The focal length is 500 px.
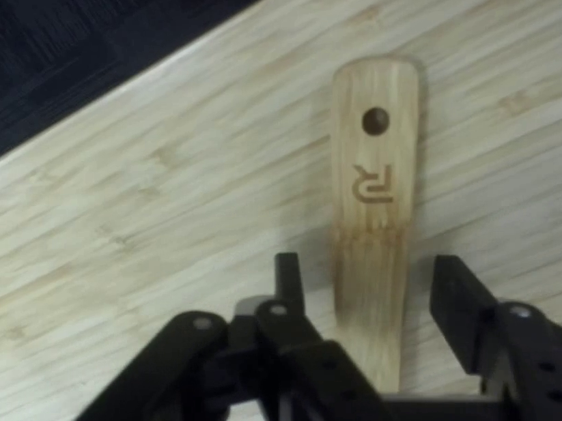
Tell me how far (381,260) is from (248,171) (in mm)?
52

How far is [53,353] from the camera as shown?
0.205 m

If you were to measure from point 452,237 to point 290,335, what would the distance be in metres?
0.086

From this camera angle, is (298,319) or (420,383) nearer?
(298,319)

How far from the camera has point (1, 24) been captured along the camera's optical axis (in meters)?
0.915

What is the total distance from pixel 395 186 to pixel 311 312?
66 millimetres

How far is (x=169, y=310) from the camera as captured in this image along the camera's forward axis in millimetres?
193

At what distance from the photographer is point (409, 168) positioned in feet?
0.488

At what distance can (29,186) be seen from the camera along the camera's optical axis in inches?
6.73

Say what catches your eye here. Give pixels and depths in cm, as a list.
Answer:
- spatula (372,216): 15.2 cm

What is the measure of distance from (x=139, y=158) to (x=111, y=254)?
0.040 meters

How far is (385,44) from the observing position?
0.482 feet

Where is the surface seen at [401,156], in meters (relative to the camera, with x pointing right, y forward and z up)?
(0.036, 0.148, 0.016)

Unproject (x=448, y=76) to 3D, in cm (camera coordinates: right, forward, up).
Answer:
(5.0, 15.0, 4.0)

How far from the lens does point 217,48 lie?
14.8 cm

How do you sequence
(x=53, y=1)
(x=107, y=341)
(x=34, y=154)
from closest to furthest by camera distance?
(x=34, y=154)
(x=107, y=341)
(x=53, y=1)

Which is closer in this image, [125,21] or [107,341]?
[107,341]

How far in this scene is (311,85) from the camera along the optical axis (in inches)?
6.00
